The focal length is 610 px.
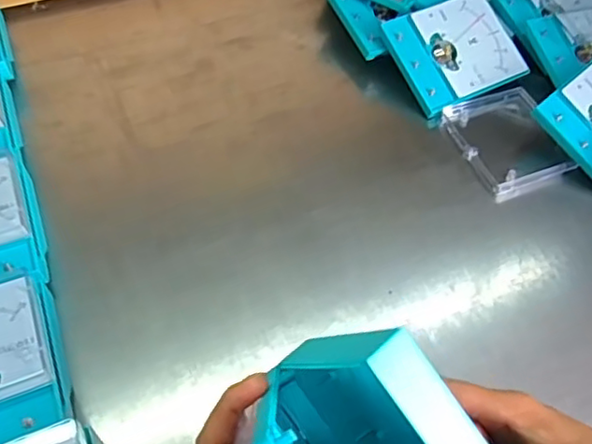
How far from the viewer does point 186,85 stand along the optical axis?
22.42 inches

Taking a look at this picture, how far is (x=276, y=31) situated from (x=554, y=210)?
12.64 inches

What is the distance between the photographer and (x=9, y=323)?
1.283 ft

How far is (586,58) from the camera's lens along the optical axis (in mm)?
546

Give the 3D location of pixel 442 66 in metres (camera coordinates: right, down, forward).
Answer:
(0.135, -0.139, 0.550)

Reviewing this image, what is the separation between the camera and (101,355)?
41.3 centimetres

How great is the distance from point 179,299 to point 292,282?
0.265 ft

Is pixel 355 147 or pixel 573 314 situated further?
pixel 355 147

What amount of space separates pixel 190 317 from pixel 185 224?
3.15 inches

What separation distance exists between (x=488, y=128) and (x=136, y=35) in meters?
0.350

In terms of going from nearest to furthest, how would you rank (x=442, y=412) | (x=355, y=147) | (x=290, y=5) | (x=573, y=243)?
(x=442, y=412), (x=573, y=243), (x=355, y=147), (x=290, y=5)

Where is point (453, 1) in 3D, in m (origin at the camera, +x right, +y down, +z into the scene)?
(0.150, -0.206, 0.573)

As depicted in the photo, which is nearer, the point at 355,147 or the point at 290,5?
the point at 355,147

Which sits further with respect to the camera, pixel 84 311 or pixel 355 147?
pixel 355 147

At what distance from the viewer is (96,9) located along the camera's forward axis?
25.62 inches

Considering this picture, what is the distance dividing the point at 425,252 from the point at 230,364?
0.166 metres

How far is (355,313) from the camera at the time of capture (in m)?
0.424

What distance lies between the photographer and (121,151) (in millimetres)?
523

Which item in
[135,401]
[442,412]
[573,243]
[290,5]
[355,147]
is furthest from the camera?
[290,5]

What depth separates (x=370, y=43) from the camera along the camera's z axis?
56.4 centimetres

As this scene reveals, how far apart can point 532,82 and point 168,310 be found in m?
0.390

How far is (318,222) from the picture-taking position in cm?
47.2

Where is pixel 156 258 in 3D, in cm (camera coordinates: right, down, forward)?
(-10.0, 2.8, 45.7)
